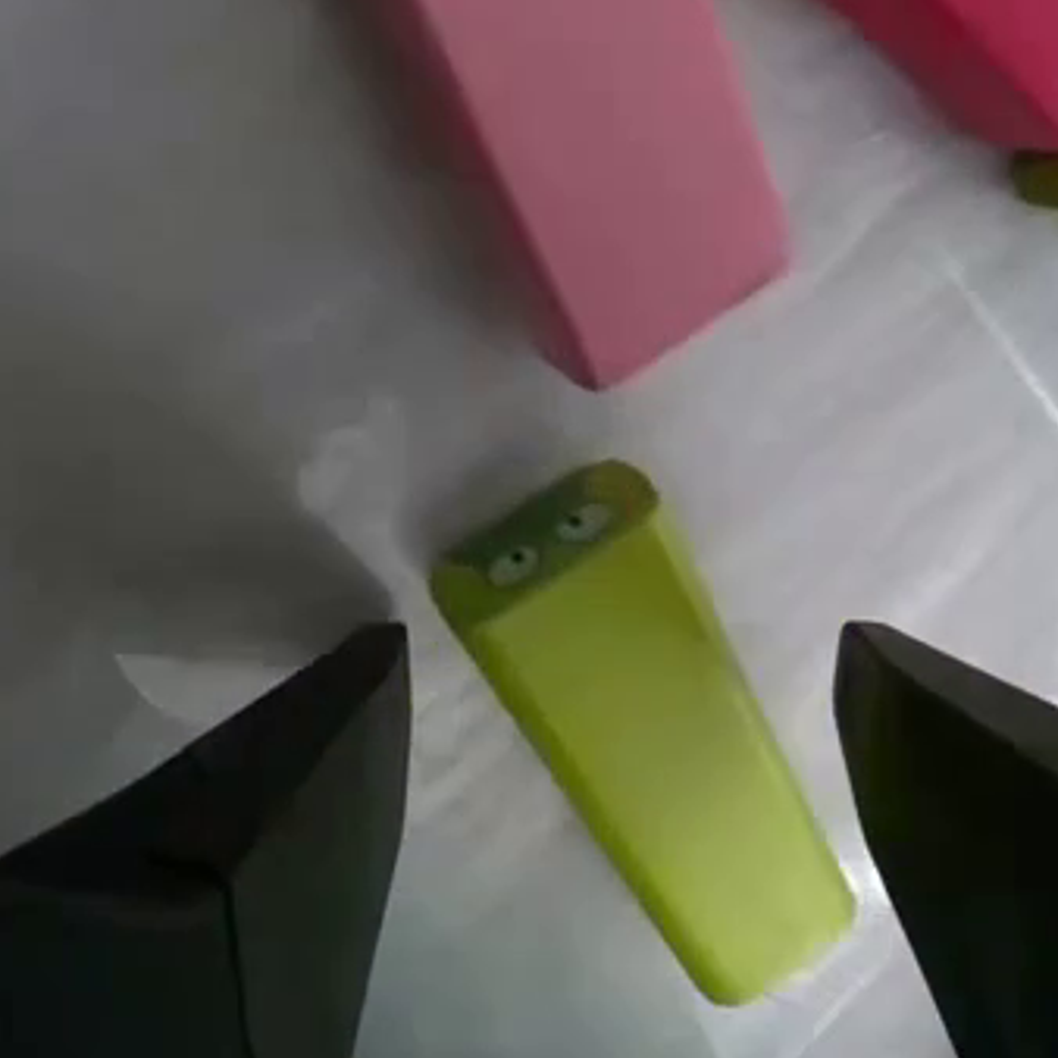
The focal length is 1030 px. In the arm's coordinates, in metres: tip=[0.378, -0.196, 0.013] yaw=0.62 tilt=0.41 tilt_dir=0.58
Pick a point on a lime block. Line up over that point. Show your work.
Lime block: pixel (646, 765)
Spot straight below the gripper: (606, 678)
Gap right in the image ≈ 0.005 m
Gap up in the image ≈ -0.011 m
Image right, in the arm's axes = (cos(yaw), sin(yaw)) = (cos(0.62), sin(0.62)) = (0.814, 0.581)
Image up, in the arm's axes = (-sin(yaw), cos(yaw)) = (-0.581, 0.814)
Move = gap right × image right + gap up × image up = 0.005 × (0.814, 0.581) + (-0.011) × (-0.581, 0.814) = (0.010, -0.006) m
Target = tip + move = (0.378, -0.196) + (0.010, -0.006) = (0.388, -0.202) m
Distance to move = √(0.010² + (-0.006)²) = 0.012 m
Lined up to begin with (within 0.02 m)? 0.012 < 0.02, so yes
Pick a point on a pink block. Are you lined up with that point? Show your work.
Pink block: pixel (577, 114)
Spot straight below the gripper: (606, 678)
Gap right in the image ≈ -0.006 m
Gap up in the image ≈ 0.057 m
Image right, in the arm's axes = (cos(yaw), sin(yaw)) = (cos(0.62), sin(0.62)) = (0.814, 0.581)
Image up, in the arm's axes = (-sin(yaw), cos(yaw)) = (-0.581, 0.814)
Move = gap right × image right + gap up × image up = -0.006 × (0.814, 0.581) + 0.057 × (-0.581, 0.814) = (-0.038, 0.043) m
Target = tip + move = (0.378, -0.196) + (-0.038, 0.043) = (0.340, -0.153) m
Distance to move = √((-0.038)² + 0.043²) = 0.057 m
Lined up (within 0.02 m)? 0.057 ≥ 0.02, so no
